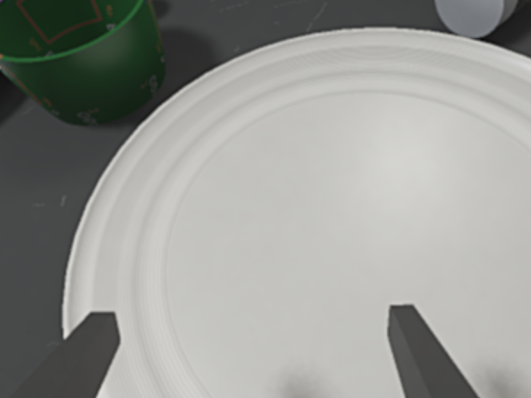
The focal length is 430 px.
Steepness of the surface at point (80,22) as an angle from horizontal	81°
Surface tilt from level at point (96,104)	80°
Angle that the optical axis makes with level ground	55°
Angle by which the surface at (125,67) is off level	84°
